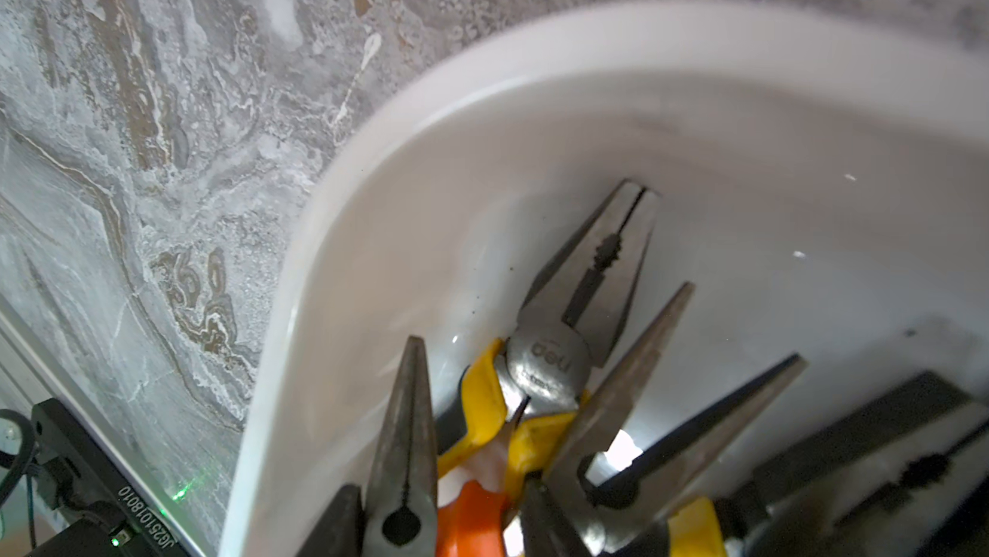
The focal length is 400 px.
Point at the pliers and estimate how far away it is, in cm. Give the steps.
Position in the image: (523, 384)
Edges: (491, 440), (646, 188)
Span in pixels = √((646 - 491)² + (440 - 188)²) = 296 px
True span ≈ 7.1 cm
Depth = focal length · true span / span in pixels = 400 · 7.1 / 296 = 9.6 cm
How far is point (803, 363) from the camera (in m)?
0.087
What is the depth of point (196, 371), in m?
0.187
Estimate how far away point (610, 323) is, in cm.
9.0
